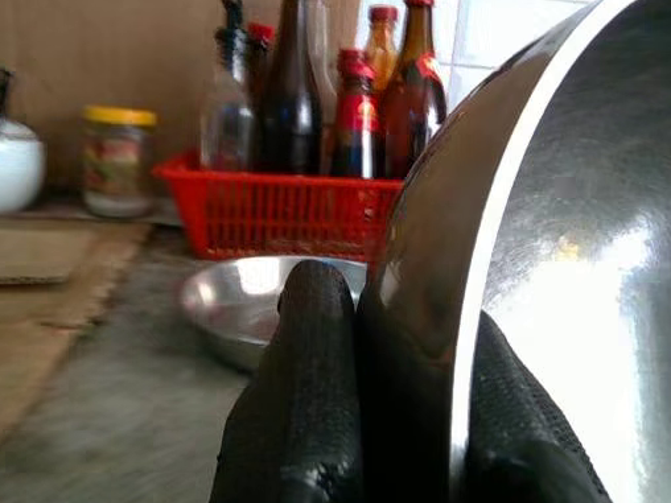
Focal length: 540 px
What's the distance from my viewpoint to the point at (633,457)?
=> around 0.155 metres
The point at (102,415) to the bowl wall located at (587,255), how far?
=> around 0.208 metres
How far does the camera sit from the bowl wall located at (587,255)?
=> around 0.149 metres
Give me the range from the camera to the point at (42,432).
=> around 0.222 metres
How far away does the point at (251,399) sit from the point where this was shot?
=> around 0.064 metres
